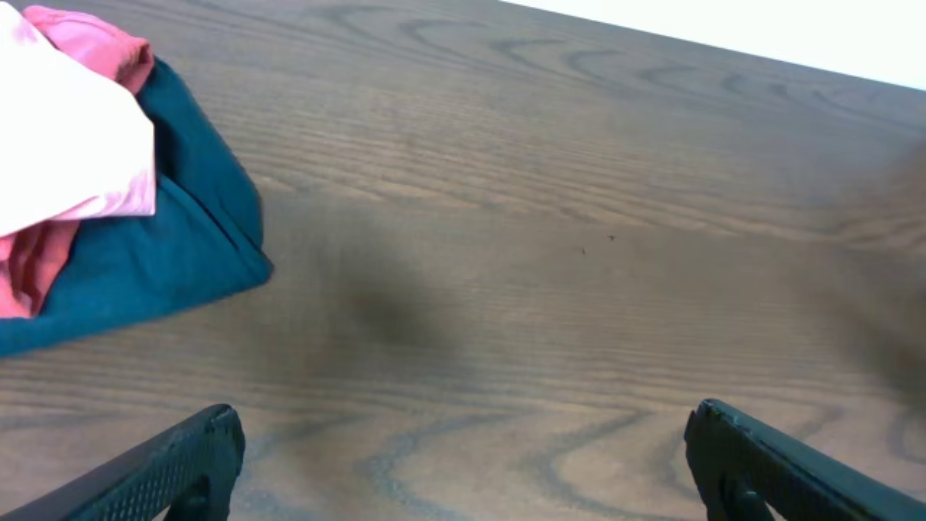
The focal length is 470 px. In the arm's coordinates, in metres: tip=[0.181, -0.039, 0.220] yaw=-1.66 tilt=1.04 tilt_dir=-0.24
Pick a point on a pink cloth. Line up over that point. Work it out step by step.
Pink cloth: at (75, 125)
Spot straight below the gripper: (367, 511)
Offset right in the image ≈ -0.180 m
Offset up in the image ≈ 0.166 m
Image right, in the arm's axes = (cos(yaw), sin(yaw)) = (cos(-1.66), sin(-1.66)) = (-0.089, -0.996)
Image up, in the arm's axes = (-sin(yaw), cos(yaw)) = (0.996, -0.089)
Move = offset right * image right + offset up * image up = -0.180 * (-0.089, -0.996) + 0.166 * (0.996, -0.089) = (0.181, 0.165) m
Target = tip + move = (0.181, -0.039) + (0.181, 0.165) = (0.362, 0.126) m
Length of the move = sqrt(0.181^2 + 0.165^2) = 0.245 m
Lined up to begin with (within 0.02 m)? 0.245 >= 0.02, so no
